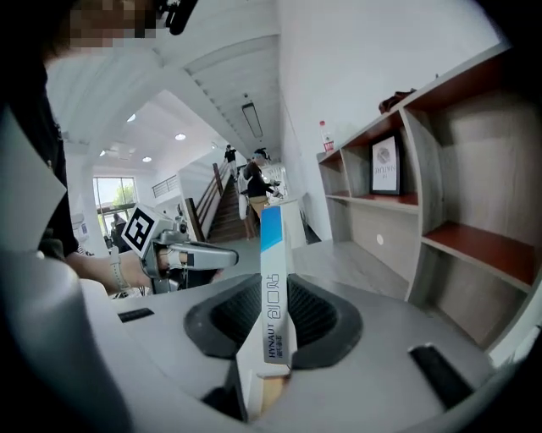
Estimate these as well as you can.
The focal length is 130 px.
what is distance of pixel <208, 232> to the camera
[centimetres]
The z-distance from the camera to pixel <208, 232> is 363.1 cm.

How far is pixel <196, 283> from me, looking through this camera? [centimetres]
From the look of it, pixel <196, 283> is 18.5 cm from the camera.

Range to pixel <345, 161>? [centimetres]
Pixel <345, 161> appears at a camera distance of 46.6 cm.

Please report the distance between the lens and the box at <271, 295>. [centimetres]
From the viewpoint of this photo, the box at <271, 295> is 9.9 cm away.

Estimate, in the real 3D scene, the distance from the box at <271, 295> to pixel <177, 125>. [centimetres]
The vector from the box at <271, 295> to pixel <177, 125> has a length of 594.6 cm.

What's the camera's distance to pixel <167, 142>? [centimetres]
The scene depth at pixel <167, 142> is 413.8 cm.

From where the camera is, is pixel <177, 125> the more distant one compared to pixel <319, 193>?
Yes

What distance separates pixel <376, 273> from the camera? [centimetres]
Pixel <376, 273> has a depth from the camera of 44.9 cm.

